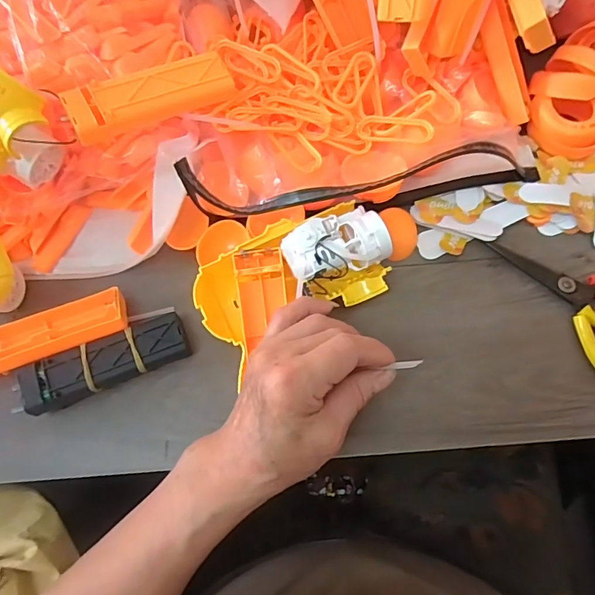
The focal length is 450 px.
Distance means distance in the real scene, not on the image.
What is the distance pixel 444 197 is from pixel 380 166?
6.7 centimetres

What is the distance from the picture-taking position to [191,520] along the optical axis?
23.4cm

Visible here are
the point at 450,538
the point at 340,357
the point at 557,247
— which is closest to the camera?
the point at 340,357

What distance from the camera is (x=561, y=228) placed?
0.344 meters

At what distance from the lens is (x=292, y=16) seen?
0.355 meters

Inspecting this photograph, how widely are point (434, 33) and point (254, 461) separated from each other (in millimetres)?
303

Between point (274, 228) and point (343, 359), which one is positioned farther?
point (274, 228)

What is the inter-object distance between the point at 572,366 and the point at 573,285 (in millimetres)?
58

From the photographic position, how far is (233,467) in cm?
23.9

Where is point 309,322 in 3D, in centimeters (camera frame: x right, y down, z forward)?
(0.7, 1.5, 26.9)

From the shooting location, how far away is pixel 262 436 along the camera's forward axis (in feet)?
0.748

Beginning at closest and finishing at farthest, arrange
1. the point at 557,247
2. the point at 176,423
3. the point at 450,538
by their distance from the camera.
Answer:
the point at 176,423 < the point at 557,247 < the point at 450,538

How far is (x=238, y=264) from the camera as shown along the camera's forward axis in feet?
1.010

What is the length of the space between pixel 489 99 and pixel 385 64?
0.088m

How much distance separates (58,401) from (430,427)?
9.79 inches

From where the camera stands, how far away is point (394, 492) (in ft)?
1.457

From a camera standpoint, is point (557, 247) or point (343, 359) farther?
point (557, 247)

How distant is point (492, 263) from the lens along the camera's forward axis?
33.8 centimetres

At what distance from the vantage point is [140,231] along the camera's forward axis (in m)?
0.340

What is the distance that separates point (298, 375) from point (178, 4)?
0.305 metres

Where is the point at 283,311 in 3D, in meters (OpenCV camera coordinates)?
(-0.008, 0.008, 0.277)

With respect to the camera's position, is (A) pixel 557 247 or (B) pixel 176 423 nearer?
(B) pixel 176 423

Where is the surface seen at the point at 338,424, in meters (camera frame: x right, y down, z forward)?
(0.022, 0.066, 0.236)
